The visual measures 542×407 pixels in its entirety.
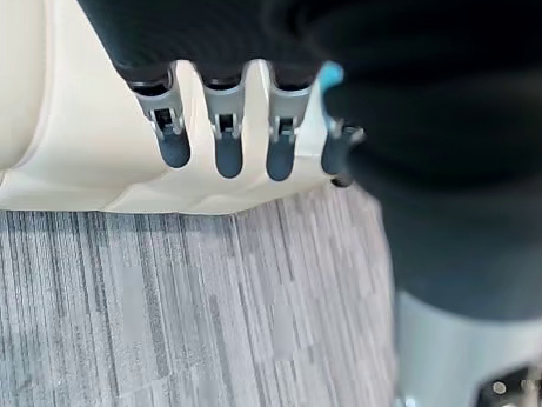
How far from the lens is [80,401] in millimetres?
643

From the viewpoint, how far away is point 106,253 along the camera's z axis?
753mm

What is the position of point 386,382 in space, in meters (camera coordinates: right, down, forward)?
(0.500, 0.780, 1.537)

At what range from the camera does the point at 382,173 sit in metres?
0.065

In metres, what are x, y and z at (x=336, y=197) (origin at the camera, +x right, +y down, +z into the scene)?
(0.283, -0.026, 1.580)

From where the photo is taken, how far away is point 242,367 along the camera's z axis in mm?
952

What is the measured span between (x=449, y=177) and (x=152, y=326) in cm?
83.0

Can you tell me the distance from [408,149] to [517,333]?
0.151 feet

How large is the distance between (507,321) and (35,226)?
756 mm

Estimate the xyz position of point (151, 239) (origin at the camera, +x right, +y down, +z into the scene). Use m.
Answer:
(-0.272, 0.083, 0.840)

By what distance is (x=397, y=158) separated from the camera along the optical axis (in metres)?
0.062

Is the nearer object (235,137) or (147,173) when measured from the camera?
(235,137)

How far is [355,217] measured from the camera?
1.669 meters

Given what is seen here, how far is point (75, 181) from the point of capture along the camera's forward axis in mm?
513

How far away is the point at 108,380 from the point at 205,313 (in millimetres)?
264

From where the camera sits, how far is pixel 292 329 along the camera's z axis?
3.737 ft

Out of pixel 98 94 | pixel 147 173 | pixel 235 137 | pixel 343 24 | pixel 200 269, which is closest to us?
pixel 343 24

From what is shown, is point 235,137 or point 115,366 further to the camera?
point 115,366

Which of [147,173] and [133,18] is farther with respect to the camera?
[147,173]

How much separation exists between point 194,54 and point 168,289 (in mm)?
822

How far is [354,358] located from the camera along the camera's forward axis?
138.6cm

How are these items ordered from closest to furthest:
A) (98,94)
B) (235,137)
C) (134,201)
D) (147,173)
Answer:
1. (235,137)
2. (98,94)
3. (147,173)
4. (134,201)

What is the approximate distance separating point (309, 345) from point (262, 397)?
26.9cm
